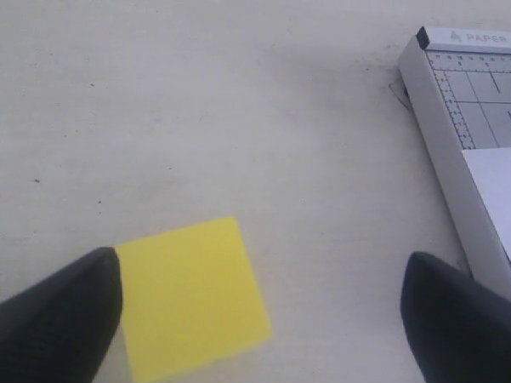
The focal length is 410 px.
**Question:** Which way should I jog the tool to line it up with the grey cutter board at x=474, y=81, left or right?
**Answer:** Right

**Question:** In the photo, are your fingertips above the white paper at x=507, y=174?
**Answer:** No

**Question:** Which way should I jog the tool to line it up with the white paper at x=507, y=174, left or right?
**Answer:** Right

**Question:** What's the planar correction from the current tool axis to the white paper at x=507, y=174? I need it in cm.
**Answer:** 16.7cm right, 2.2cm down

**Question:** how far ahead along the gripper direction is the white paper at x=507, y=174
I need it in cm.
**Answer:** 16.1cm

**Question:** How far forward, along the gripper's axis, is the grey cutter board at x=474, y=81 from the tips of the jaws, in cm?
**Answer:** 22.3cm

